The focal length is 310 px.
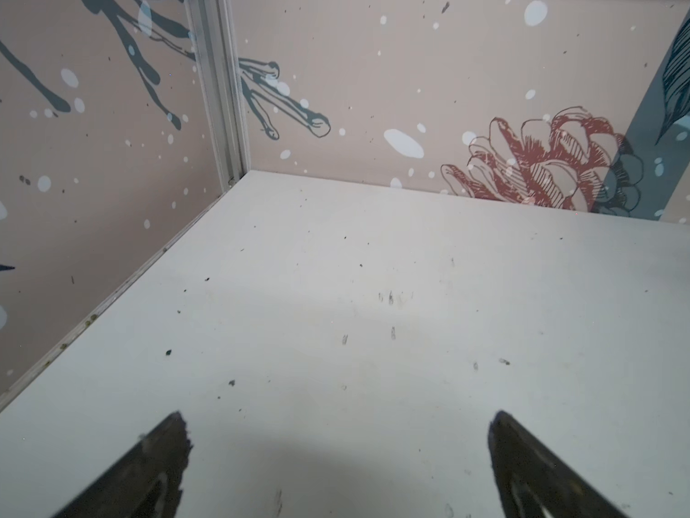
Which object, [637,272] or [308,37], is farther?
[308,37]

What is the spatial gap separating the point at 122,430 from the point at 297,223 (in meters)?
0.24

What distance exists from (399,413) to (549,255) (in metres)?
0.25

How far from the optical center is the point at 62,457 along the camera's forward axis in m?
0.17

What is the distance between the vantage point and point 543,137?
42.3 centimetres

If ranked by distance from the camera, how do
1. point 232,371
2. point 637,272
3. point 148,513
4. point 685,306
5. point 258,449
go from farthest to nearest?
point 637,272 > point 685,306 > point 232,371 > point 258,449 > point 148,513

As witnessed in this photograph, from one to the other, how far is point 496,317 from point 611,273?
0.512ft

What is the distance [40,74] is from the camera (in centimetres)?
23.4

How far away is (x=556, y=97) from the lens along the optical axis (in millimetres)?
399

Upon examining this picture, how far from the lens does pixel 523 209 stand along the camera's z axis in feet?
1.37

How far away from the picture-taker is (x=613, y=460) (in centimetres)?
19.0

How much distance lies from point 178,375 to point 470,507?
0.637 ft

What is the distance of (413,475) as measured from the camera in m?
0.18

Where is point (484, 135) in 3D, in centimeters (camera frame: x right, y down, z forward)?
(19.6, -16.3, 43.3)

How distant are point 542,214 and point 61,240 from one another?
0.54m

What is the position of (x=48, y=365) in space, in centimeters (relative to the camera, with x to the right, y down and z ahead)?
(-21.1, 7.1, 21.4)

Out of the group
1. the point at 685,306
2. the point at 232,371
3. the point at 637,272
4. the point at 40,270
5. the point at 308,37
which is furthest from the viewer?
the point at 308,37

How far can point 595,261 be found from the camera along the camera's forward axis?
33.7 cm

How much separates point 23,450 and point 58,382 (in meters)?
0.04

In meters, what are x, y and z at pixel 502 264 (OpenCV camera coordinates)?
(0.163, 0.005, 0.326)

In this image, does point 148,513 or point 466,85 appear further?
point 466,85

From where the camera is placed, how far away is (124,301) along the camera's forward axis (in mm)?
261

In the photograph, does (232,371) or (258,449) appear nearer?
(258,449)
